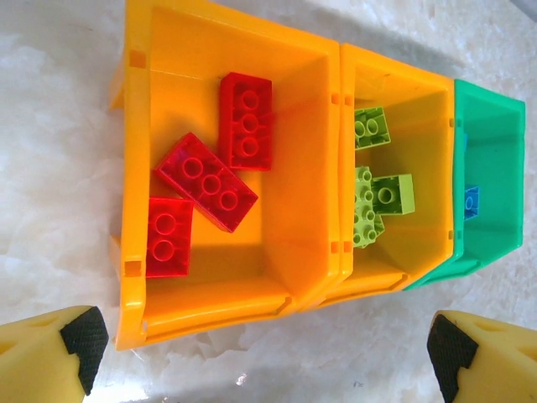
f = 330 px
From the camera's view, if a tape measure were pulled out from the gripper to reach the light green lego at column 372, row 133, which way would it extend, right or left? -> Right.
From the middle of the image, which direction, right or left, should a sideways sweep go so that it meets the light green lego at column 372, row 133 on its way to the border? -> Right.
